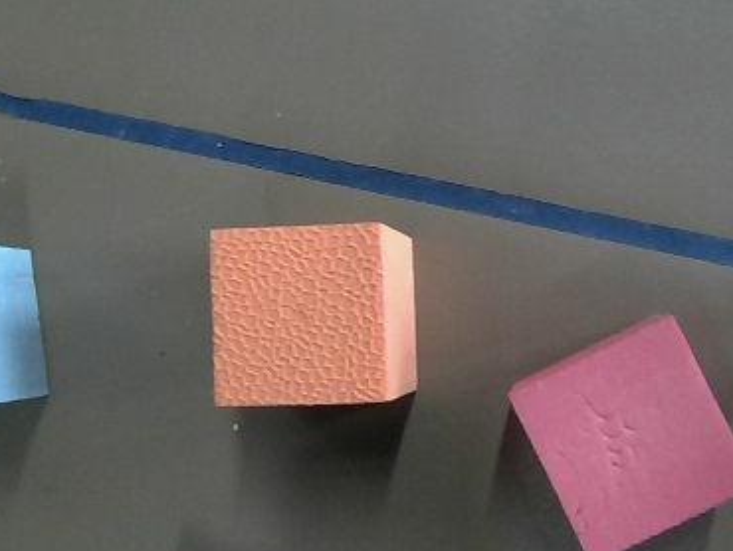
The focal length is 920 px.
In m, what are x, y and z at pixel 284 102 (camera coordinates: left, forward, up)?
(0.033, 0.377, 0.070)

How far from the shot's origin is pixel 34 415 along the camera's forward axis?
1.298 feet

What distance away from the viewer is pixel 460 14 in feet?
1.19

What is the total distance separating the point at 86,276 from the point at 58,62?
0.294 feet

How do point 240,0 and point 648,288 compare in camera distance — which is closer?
point 648,288

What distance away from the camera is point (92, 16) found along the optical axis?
0.40 metres

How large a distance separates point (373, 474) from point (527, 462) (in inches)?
2.43

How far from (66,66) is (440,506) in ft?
0.78

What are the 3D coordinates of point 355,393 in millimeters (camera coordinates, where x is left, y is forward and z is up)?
(3, 304, -39)

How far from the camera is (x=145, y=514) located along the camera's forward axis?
15.08 inches

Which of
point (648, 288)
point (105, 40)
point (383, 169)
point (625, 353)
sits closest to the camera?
point (625, 353)

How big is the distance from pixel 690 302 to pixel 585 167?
6.6 centimetres

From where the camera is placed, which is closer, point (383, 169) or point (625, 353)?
point (625, 353)

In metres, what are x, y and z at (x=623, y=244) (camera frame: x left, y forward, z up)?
(-0.099, 0.346, 0.012)

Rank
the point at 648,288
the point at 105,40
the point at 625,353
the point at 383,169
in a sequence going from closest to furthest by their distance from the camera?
the point at 625,353 < the point at 648,288 < the point at 383,169 < the point at 105,40

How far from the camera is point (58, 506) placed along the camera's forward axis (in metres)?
0.39

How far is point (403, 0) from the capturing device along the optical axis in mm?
368

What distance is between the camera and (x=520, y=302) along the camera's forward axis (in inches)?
13.91

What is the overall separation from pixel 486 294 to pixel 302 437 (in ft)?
0.31

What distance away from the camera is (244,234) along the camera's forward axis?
1.031 feet

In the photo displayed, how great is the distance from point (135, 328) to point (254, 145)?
90 mm

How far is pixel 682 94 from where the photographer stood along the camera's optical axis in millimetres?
343
